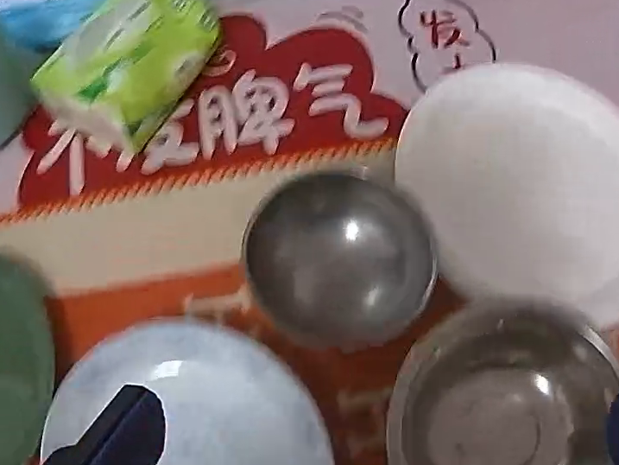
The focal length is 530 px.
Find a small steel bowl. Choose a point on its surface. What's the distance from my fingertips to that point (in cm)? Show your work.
Where the fingertips would meet: pixel (378, 380), depth ≈ 13.1 cm
Small steel bowl: pixel (341, 257), depth ≈ 32.0 cm
Ahead = object depth - fingertip depth = 32.0 - 13.1 = 18.9 cm
Right of the fingertips ≈ -2.3 cm
Down from the fingertips ≈ -2.6 cm
Total distance = √(ahead² + right² + down²) = √(18.9² + (-2.3)² + (-2.6)²) = 19.2 cm
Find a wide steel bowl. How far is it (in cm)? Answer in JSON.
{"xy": [505, 425], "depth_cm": 31.2}
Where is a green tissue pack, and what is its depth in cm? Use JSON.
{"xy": [129, 62], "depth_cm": 33.4}
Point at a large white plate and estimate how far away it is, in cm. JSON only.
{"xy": [531, 192], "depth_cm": 38.6}
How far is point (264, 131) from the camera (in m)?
0.389
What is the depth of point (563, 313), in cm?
29.4
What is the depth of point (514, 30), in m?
0.463
